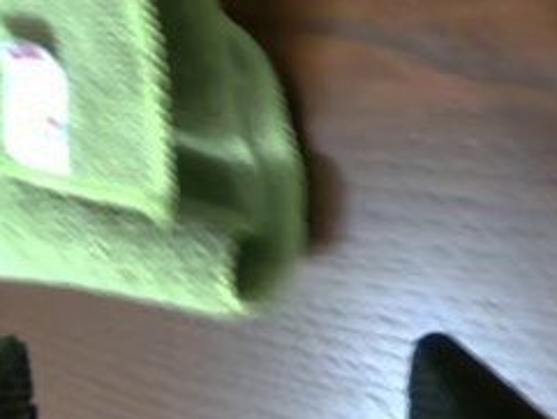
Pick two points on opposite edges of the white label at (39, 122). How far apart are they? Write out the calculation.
True size ≈ 3.5 cm
Opposite edges: (4, 43), (63, 174)
Size in the image = √((63 - 4)² + (174 - 43)²) = 144 px
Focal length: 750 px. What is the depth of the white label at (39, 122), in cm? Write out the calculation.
Depth = focal length · true size / size in the image = 750 · 3.5 / 144 = 18.2 cm
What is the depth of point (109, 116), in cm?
16.0
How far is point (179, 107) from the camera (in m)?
0.167
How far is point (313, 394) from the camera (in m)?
0.182
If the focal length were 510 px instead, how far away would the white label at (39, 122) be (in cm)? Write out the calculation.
Depth = focal length · true size / size in the image = 510 · 3.5 / 144 = 12.4 cm
